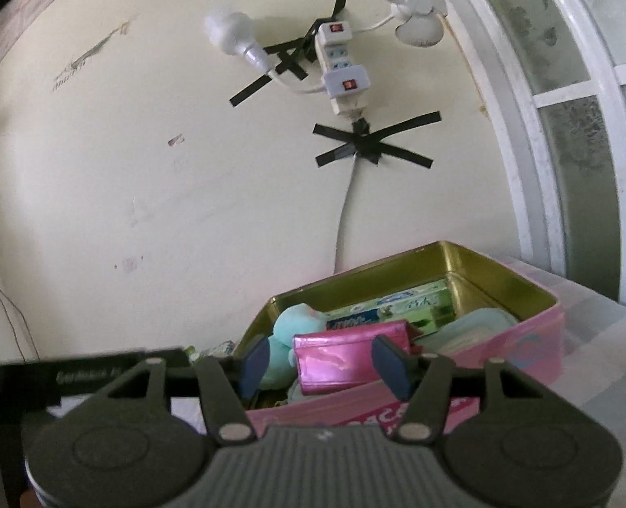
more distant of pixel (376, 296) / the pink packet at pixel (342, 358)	pixel (376, 296)
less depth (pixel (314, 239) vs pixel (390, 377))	pixel (390, 377)
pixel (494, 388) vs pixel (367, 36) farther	pixel (367, 36)
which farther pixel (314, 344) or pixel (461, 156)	pixel (461, 156)
